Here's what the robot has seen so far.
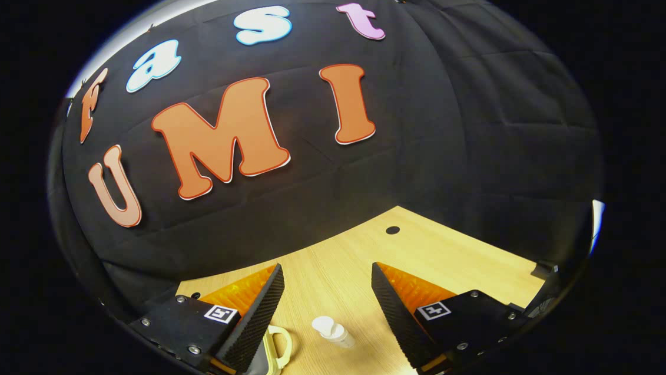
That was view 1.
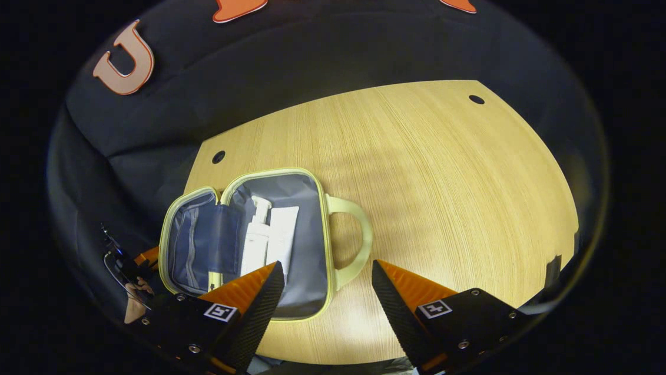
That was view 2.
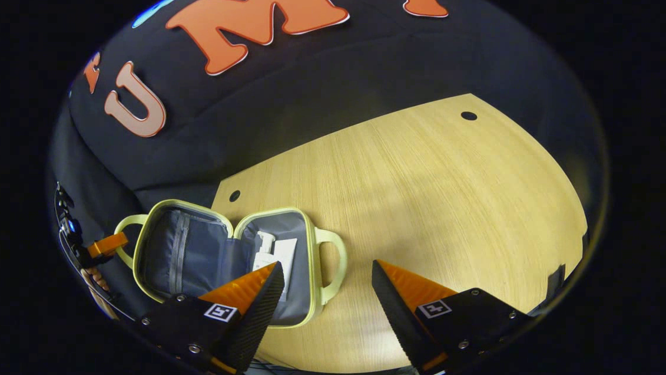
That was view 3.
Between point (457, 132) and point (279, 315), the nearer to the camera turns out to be point (279, 315).
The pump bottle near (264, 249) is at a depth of 39.8 centimetres.
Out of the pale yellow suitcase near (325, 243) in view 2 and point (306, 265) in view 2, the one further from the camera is point (306, 265) in view 2.
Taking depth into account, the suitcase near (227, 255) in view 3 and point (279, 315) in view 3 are 19.4 centimetres apart.
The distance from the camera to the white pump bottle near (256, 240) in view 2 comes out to 31.1 centimetres.
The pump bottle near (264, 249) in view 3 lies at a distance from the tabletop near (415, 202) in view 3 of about 36.3 centimetres.
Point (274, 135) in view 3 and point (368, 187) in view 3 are 34.2 centimetres apart.
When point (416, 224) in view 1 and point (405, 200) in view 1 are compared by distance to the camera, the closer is point (416, 224) in view 1.
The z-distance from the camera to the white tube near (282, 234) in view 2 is 32.4 centimetres.
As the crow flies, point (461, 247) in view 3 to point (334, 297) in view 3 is 27.0 centimetres.
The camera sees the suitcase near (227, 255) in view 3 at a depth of 35.6 centimetres.
